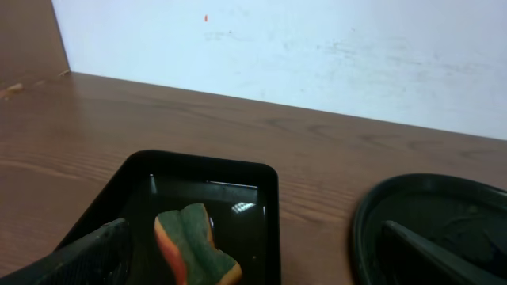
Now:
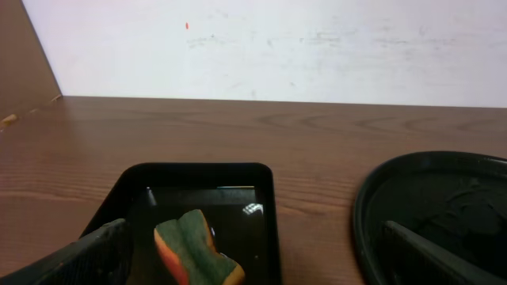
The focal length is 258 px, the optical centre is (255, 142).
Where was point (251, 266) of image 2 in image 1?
[249, 266]
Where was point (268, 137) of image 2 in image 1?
[273, 139]
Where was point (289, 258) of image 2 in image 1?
[286, 263]
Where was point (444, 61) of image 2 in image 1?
[454, 87]
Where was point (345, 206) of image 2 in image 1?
[345, 217]
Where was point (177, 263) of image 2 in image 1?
[177, 254]
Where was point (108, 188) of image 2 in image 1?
[109, 170]
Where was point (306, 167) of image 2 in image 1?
[309, 174]
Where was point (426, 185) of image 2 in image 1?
[425, 207]
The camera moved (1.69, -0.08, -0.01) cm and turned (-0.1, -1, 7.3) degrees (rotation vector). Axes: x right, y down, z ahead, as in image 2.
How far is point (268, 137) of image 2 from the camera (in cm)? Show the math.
Same point in image 1: (273, 139)
Lens distortion: small
Without the rotation = (273, 139) rotated by (0.1, 1, -7.3) degrees = (277, 136)
Shift in x = 277 - 268 = 9 px, too small to triangulate
Estimated depth ~ 47.4 cm
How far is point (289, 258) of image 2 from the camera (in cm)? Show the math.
Same point in image 1: (286, 263)
Lens distortion: small
Without the rotation = (286, 263) rotated by (0.1, 1, -7.3) degrees = (306, 258)
Shift in x = 306 - 289 = 17 px
Pixels from centre = 306 - 255 = 51 px
Depth = (focal length * move right - pixels from centre * move ahead) / shift = (258 * 1.69 - 51 * (-0.01)) / 17 = (436.02 - (-0.51)) / 17 = 436.53 / 17 = 25.7 cm
